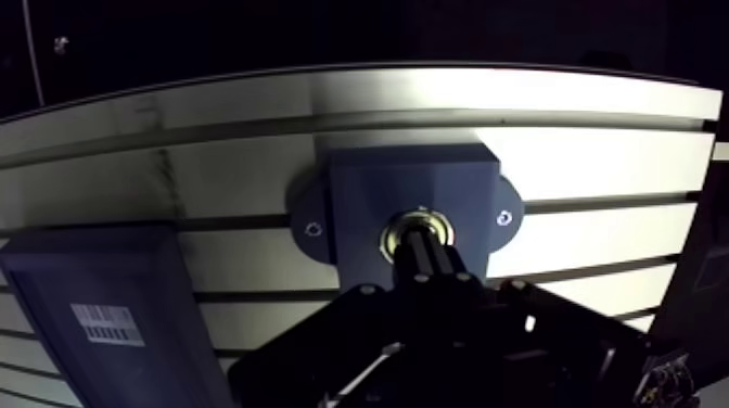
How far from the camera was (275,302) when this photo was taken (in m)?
0.239

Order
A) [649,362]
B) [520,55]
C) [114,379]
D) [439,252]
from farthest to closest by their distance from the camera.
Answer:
[114,379] > [520,55] > [439,252] > [649,362]

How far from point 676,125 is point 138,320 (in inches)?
14.23

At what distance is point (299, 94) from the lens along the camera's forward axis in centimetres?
18.3

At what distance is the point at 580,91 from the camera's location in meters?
0.180

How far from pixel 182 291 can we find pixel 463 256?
151 millimetres

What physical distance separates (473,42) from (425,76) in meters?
0.028

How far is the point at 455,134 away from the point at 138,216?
0.173m

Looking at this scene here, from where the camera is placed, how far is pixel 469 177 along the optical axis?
0.176m

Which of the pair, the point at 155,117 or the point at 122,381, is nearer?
the point at 155,117

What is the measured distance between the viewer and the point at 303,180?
20.2 centimetres

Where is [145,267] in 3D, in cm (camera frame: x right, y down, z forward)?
(-10.2, 3.0, 19.0)

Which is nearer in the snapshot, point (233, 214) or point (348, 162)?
point (348, 162)

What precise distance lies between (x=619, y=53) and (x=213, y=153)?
0.215 metres

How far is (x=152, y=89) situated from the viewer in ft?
0.591

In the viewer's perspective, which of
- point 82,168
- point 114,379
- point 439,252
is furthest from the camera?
point 114,379

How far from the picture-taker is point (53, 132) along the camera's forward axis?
0.608 feet

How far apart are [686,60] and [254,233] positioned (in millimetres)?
268

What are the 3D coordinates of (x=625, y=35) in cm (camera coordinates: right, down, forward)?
(14.3, -9.0, 16.7)

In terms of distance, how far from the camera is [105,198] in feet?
0.673

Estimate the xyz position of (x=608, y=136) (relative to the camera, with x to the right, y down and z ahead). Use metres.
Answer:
(0.140, -0.039, 0.192)

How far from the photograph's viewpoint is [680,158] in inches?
7.73

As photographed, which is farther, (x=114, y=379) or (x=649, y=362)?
(x=114, y=379)
